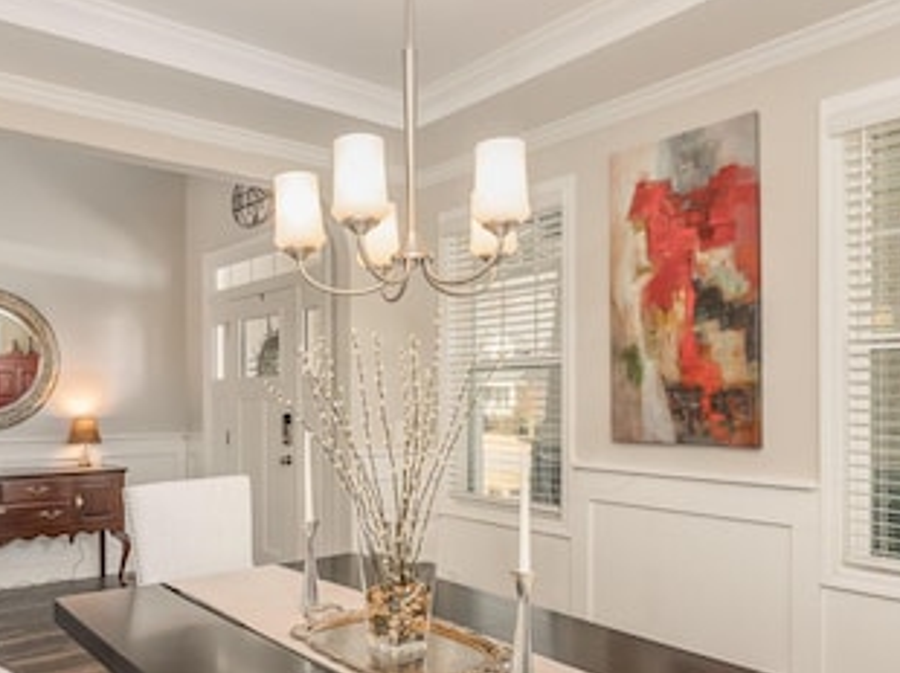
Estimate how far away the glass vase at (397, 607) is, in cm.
178.3
